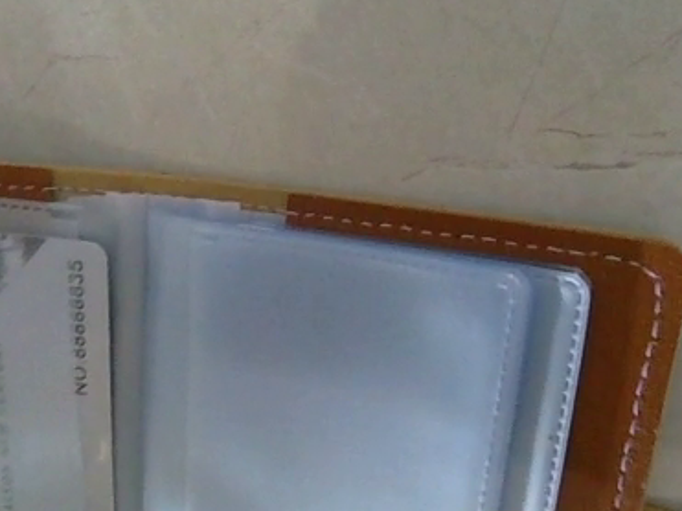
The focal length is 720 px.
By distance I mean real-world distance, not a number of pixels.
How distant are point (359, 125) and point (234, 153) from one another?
2.2 centimetres

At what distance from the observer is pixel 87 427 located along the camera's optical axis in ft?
0.41

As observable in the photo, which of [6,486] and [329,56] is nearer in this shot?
[329,56]

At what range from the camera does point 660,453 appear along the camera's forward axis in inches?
4.29

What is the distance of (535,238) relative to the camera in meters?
0.10

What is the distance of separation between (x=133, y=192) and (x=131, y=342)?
2.6 cm

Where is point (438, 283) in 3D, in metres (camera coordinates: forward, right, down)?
(0.104, 0.014, 0.004)

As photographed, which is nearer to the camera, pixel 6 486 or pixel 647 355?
pixel 647 355

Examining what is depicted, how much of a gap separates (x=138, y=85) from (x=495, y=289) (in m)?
0.07

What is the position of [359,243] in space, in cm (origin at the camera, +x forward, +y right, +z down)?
(10.8, 0.3, -0.2)

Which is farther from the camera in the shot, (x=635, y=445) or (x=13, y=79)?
(x=13, y=79)

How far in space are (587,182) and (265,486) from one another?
0.07m

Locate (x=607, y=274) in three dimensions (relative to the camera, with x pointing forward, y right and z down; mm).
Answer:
(99, 36, 3)

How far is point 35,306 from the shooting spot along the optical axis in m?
0.12

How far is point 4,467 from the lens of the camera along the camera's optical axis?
0.13 meters

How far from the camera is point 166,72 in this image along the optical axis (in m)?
0.12

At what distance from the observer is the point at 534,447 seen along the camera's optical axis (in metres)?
0.11

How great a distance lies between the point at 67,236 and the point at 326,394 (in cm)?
5.1

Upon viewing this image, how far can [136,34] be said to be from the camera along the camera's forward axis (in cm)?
12.1

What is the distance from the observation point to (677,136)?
0.10 m
